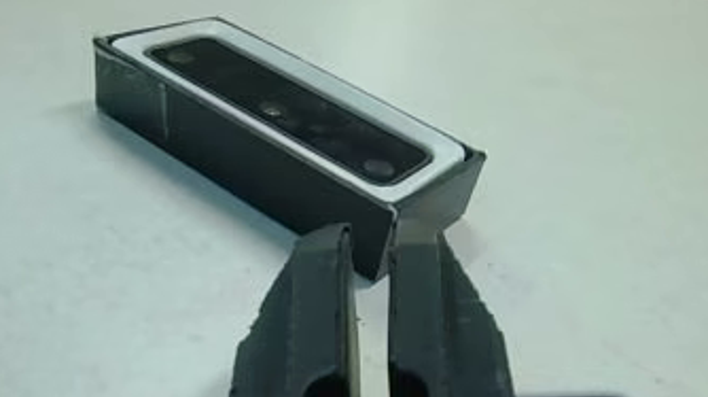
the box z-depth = 17 centimetres
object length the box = 11 centimetres
